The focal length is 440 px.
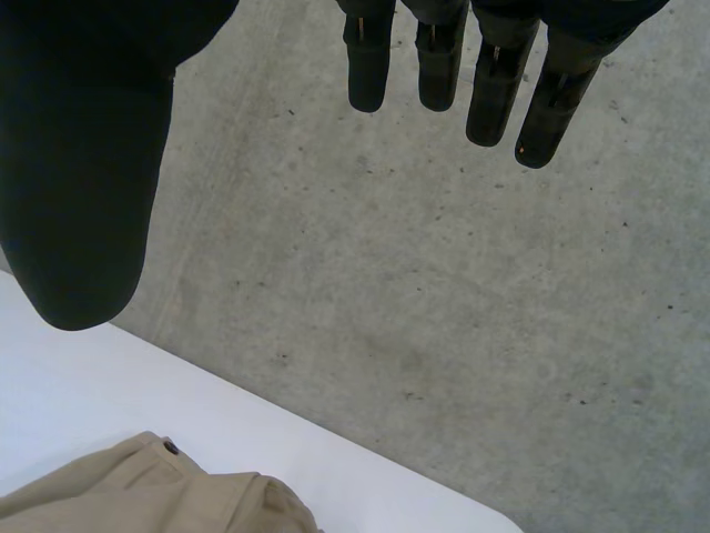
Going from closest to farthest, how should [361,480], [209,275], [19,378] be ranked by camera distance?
[19,378] < [361,480] < [209,275]

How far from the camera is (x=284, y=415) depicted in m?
0.674

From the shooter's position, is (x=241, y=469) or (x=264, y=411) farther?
(x=264, y=411)

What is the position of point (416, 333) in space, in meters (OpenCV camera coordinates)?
(0.098, 0.106, 0.658)

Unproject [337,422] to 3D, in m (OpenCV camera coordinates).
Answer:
(-0.021, 0.251, 0.687)

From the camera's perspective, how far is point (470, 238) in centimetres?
63.6

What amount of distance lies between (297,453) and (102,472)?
10.30 inches

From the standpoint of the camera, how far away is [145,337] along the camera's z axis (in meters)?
0.715

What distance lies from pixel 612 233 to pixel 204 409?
0.619m

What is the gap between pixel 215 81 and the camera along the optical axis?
662mm

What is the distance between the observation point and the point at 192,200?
0.683 metres

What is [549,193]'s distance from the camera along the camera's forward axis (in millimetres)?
616

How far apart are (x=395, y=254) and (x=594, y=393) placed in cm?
35.3

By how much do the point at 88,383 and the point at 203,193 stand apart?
0.310 metres

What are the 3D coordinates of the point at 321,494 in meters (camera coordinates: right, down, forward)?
(-0.037, 0.283, 0.532)

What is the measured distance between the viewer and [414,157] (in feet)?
2.086

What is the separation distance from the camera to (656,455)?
0.630 metres

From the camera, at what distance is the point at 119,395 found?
0.550 metres

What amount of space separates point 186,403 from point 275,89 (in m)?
0.469

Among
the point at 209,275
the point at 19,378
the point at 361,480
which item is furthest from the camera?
the point at 209,275

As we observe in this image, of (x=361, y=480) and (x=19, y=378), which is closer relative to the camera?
(x=19, y=378)

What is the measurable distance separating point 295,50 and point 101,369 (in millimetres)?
528
